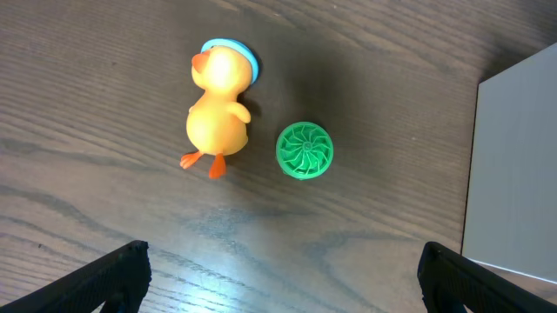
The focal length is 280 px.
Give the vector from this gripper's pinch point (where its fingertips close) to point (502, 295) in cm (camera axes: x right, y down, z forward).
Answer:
(5.1, -0.3, -3.3)

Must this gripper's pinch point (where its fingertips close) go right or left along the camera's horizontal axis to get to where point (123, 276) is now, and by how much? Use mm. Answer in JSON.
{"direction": "left", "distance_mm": 45}

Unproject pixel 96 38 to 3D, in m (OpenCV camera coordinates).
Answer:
(-0.184, -0.118, 0.278)

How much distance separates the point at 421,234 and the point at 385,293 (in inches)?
2.64

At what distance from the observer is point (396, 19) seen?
0.312m

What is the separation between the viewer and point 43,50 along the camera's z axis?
0.271 m

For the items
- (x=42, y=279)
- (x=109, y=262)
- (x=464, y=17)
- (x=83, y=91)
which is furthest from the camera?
(x=464, y=17)

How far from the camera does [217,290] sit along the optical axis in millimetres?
250

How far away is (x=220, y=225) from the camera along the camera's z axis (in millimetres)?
260

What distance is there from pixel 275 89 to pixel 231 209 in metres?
0.127

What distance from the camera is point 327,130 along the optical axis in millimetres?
284

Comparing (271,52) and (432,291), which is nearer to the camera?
(432,291)

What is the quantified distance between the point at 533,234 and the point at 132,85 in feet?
1.186

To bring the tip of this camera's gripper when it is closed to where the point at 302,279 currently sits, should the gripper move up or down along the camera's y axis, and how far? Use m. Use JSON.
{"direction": "down", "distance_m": 0.078}

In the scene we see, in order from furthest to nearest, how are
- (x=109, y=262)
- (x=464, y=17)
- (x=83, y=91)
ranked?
(x=464, y=17) > (x=83, y=91) > (x=109, y=262)

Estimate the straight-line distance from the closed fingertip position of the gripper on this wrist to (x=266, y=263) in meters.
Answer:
0.175

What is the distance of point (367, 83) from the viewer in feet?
0.972

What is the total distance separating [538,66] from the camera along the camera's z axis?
9.31 inches

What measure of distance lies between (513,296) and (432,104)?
0.906 feet

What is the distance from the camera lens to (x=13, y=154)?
0.254m

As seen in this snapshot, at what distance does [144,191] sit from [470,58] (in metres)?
0.369

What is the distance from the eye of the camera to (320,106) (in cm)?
28.8

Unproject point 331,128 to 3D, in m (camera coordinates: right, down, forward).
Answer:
(0.051, -0.029, 0.285)

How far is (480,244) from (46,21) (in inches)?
18.31

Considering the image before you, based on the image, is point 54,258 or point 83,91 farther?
point 83,91

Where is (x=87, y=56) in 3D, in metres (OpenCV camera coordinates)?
(-0.189, -0.099, 0.274)

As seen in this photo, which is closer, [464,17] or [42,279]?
[42,279]
